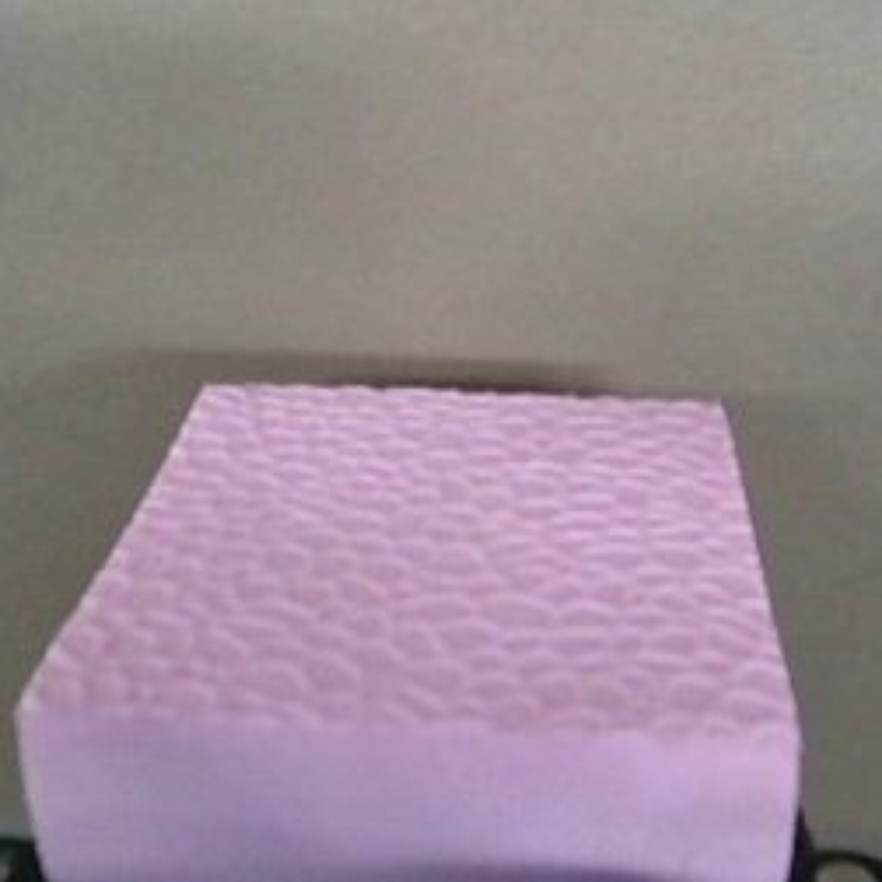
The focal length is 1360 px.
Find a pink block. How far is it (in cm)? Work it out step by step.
Pixel: (404, 645)
Edge pixels: (55, 640), (783, 657)
Apparent span = sqrt((783 - 55)^2 + (657 - 640)^2) = 728 px
Physical span ≈ 6.1 cm
Distance from the camera = focal length * physical span / apparent span = 1360 * 6.1 / 728 = 11.4 cm
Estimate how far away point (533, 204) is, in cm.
17.7
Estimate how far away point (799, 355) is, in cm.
18.3
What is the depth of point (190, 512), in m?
0.134
